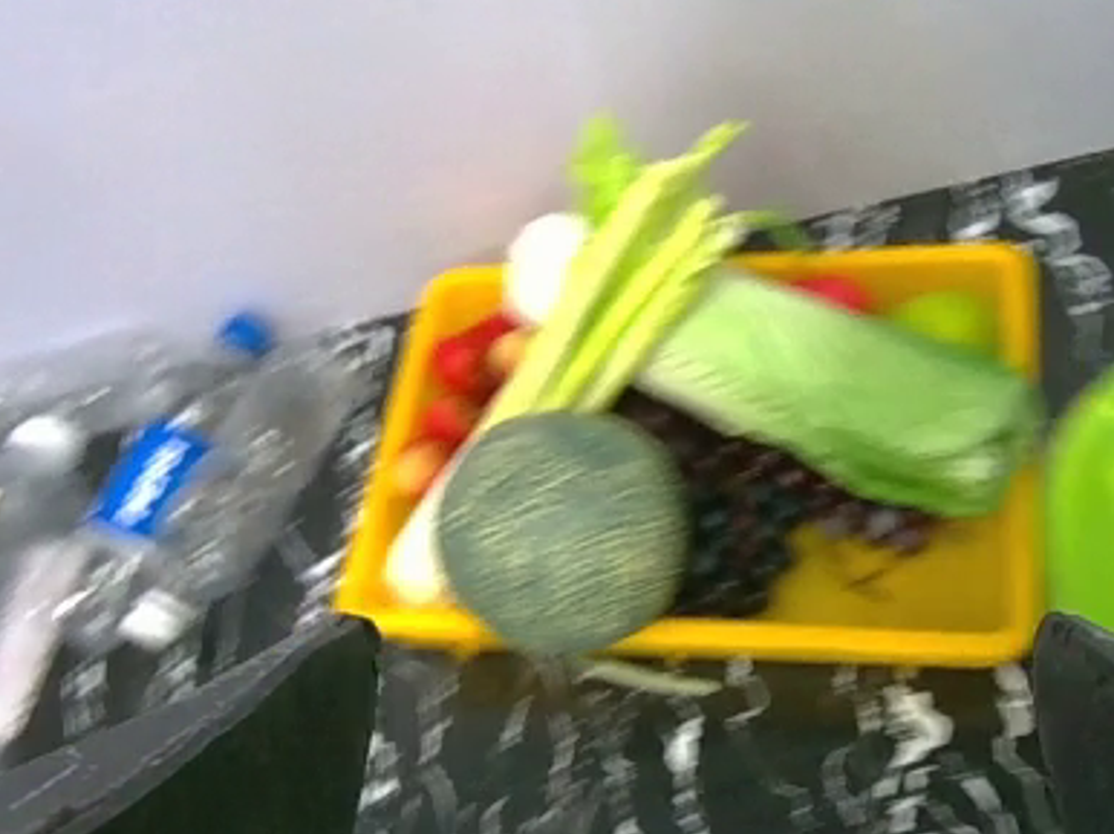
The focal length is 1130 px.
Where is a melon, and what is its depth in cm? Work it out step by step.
Position in the image: (567, 529)
Opposite edges: (440, 535), (688, 535)
Span in the image = 688 - 440 = 248 px
Actual span ≈ 11.3 cm
Depth = focal length × actual span / span in the image = 1130 × 11.3 / 248 = 51.5 cm
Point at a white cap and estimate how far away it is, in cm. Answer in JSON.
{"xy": [154, 619], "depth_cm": 67.3}
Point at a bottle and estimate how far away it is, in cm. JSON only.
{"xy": [122, 379], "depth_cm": 79.3}
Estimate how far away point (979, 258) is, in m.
0.642
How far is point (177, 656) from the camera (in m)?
0.709
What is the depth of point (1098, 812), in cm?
12.4
